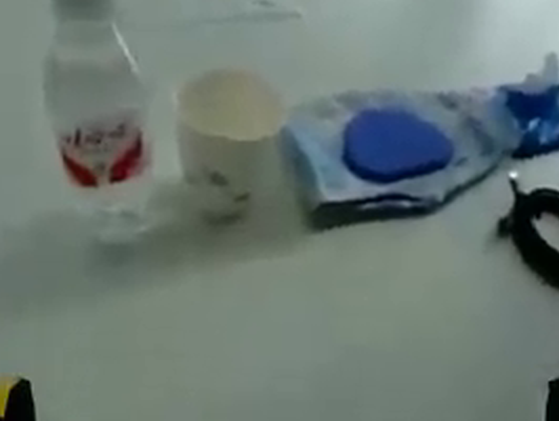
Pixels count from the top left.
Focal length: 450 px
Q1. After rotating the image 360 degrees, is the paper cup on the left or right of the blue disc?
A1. Left

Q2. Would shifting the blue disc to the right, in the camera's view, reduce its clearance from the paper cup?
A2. No

